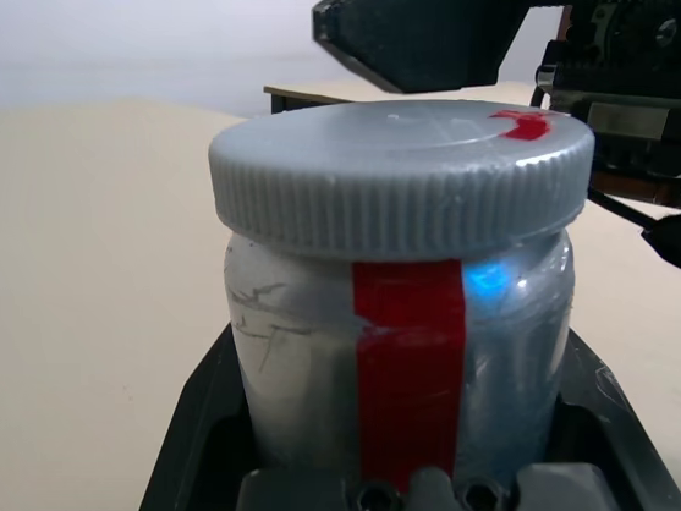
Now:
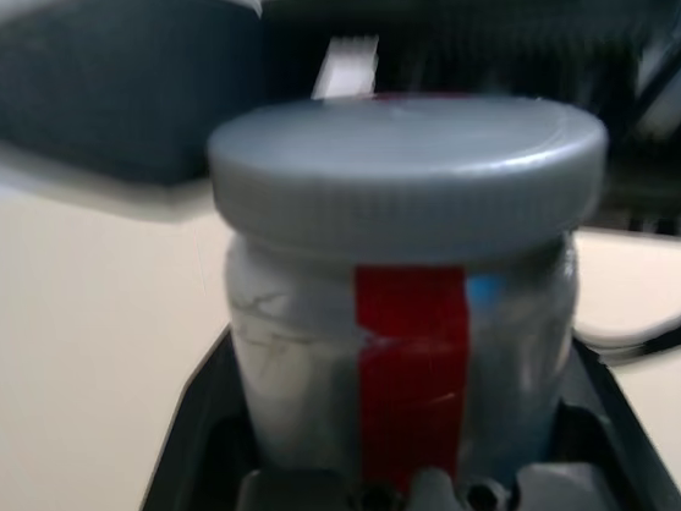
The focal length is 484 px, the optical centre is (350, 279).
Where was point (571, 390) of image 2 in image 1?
on the gripper
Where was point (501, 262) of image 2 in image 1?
on the gripper
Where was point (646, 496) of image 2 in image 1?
on the gripper
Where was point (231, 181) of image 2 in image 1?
on the gripper
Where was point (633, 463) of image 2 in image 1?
on the gripper
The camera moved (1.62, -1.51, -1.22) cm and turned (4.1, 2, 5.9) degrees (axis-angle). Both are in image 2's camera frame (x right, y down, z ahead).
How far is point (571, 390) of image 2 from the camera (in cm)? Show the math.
Same point in image 1: it moves with the camera, so can't triangulate
Estimated depth ≈ 7.9 cm
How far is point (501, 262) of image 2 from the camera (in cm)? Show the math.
Same point in image 1: it moves with the camera, so can't triangulate
Estimated depth ≈ 6.3 cm
